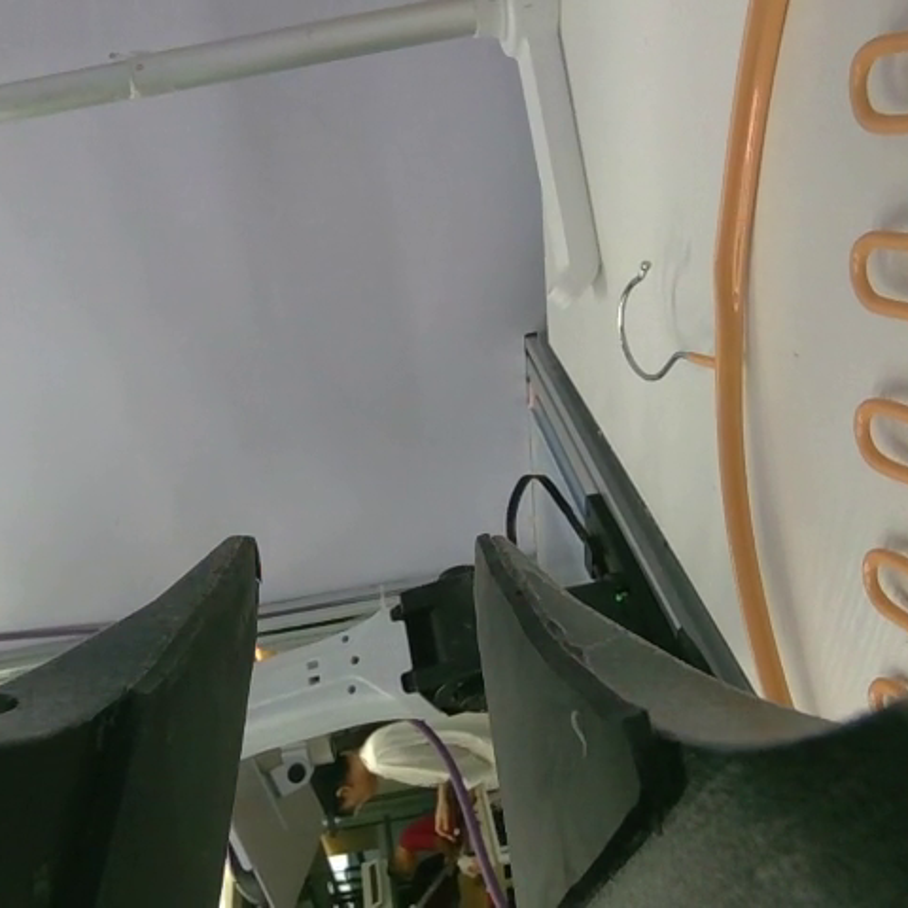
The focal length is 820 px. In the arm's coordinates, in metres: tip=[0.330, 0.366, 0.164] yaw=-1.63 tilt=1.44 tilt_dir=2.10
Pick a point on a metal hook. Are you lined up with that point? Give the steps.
Metal hook: at (685, 354)
Going straight down, the gripper lands: right of the image
Gap right in the image ≈ -0.058 m
Gap up in the image ≈ -0.194 m
Image right, in the arm's axes = (cos(yaw), sin(yaw)) = (cos(-1.63), sin(-1.63)) = (-0.059, -0.998)
Image up, in the arm's axes = (-sin(yaw), cos(yaw)) = (0.998, -0.059)
Move = gap right × image right + gap up × image up = -0.058 × (-0.059, -0.998) + (-0.194) × (0.998, -0.059) = (-0.190, 0.069) m
Target = tip + move = (0.330, 0.366) + (-0.190, 0.069) = (0.140, 0.435) m
Distance to move = √((-0.190)² + 0.069²) = 0.202 m
Lined up (within 0.02 m)? 0.202 ≥ 0.02, so no
